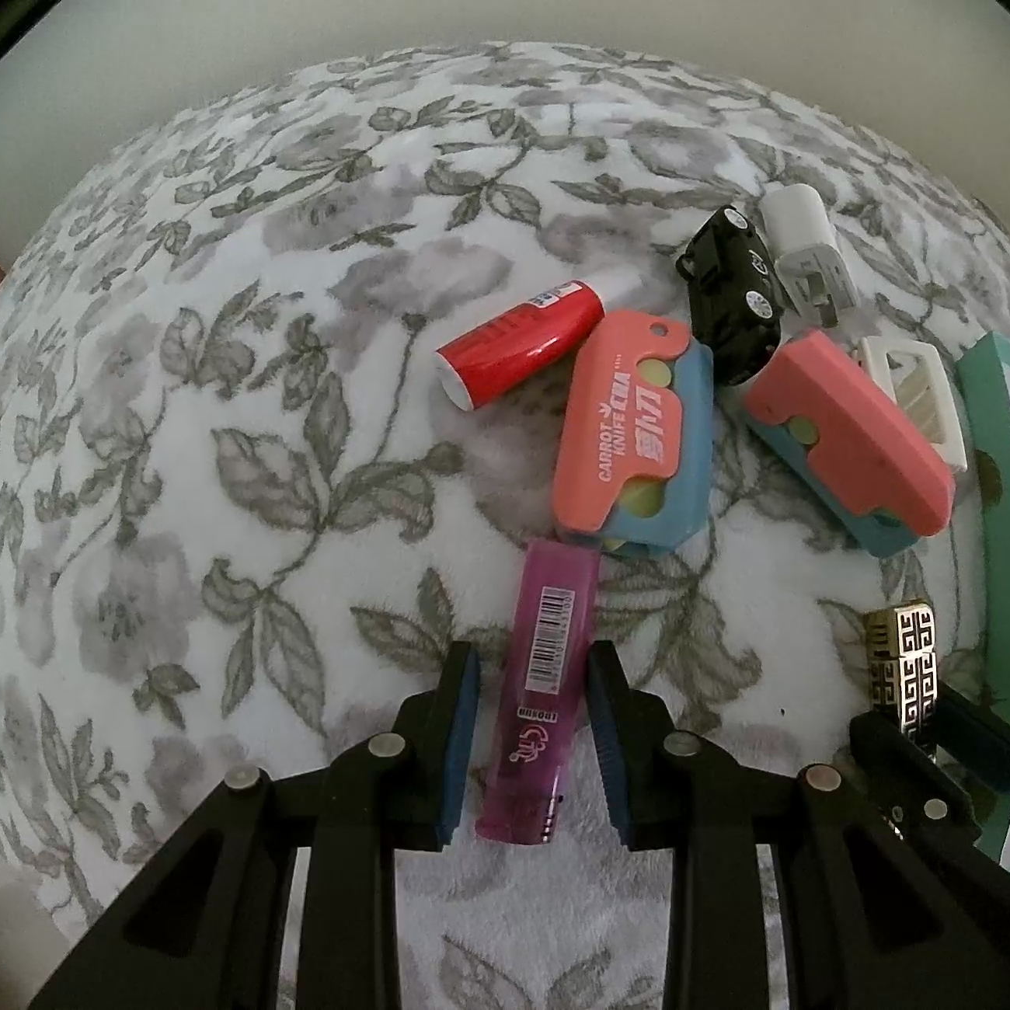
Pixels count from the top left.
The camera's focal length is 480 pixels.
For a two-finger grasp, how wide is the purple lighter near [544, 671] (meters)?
0.019 m
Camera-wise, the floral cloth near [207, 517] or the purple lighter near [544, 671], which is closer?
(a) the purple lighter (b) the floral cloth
a
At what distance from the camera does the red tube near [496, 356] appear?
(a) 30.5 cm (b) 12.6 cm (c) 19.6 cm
b
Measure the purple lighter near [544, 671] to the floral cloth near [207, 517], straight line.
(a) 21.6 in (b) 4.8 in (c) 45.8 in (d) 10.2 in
b
